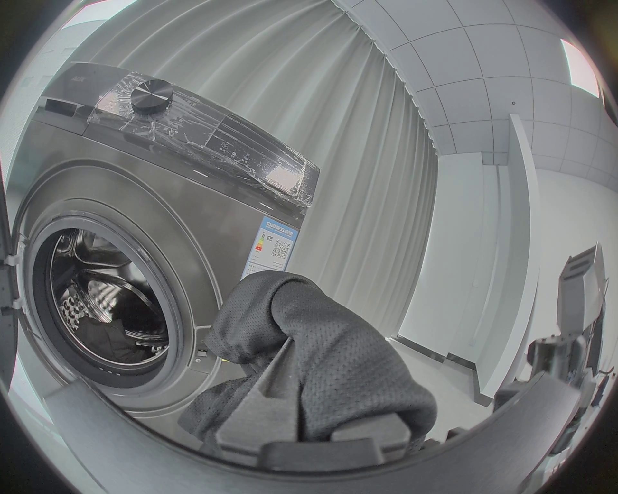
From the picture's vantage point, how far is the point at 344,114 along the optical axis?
0.792 m

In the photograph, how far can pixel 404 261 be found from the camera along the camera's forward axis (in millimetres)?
1577

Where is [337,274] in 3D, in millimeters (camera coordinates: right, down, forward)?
(173, 163, 983)

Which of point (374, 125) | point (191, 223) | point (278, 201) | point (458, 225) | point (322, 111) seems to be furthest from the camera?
point (458, 225)

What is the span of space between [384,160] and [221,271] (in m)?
1.305

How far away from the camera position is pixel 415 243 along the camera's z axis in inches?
66.23

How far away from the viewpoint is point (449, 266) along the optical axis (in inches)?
68.66

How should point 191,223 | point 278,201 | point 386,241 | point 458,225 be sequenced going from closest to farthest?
point 191,223
point 278,201
point 386,241
point 458,225

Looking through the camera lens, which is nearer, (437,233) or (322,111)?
(322,111)

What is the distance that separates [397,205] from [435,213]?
130.2 centimetres

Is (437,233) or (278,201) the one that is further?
(437,233)

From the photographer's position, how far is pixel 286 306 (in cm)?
7.5

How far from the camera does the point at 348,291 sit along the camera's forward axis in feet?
3.568

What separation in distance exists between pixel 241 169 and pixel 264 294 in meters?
0.189

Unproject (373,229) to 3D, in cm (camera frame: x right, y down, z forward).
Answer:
(45.7, -12.6, 112.7)

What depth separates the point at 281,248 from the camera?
0.270 m

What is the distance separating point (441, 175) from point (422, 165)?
909 mm

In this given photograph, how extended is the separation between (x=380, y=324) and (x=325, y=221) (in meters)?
1.286

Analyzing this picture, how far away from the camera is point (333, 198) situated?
2.963 feet

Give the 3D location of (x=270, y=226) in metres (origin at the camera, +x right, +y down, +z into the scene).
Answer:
(-0.059, -0.032, 0.252)

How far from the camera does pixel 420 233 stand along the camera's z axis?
175.5 centimetres

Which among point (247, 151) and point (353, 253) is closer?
point (247, 151)

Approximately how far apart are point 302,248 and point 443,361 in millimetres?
2217
